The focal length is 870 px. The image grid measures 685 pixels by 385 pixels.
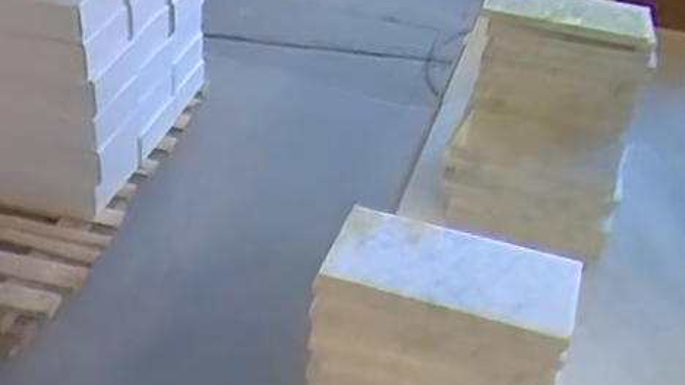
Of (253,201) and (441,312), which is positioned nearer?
(441,312)

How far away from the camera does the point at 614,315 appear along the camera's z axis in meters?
0.739

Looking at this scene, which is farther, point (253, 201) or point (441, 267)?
point (253, 201)

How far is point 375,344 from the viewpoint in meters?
0.531

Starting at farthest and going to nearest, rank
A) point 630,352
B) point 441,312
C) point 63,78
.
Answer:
point 63,78, point 630,352, point 441,312

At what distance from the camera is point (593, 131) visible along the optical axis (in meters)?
0.792

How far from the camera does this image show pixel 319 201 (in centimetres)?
171.9

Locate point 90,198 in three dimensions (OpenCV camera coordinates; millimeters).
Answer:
(-494, 12, 1702)

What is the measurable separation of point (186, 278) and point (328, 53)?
0.871 m

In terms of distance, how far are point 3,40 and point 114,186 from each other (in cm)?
35.5

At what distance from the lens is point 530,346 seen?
1.659 ft

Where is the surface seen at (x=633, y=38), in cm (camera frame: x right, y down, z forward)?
(26.4, -14.0, 78.8)

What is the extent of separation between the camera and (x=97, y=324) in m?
1.621

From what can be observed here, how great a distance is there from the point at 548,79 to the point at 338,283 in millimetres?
390

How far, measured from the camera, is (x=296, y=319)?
5.233 feet

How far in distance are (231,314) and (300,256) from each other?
168mm

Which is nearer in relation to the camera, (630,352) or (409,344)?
(409,344)

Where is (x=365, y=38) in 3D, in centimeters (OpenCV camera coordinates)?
(6.0, -40.7, 230.2)

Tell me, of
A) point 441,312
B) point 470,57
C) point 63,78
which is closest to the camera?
point 441,312

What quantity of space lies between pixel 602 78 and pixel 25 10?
41.63 inches

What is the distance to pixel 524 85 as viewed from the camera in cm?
82.4

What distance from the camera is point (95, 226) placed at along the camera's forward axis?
167.7cm

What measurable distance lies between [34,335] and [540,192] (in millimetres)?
1130
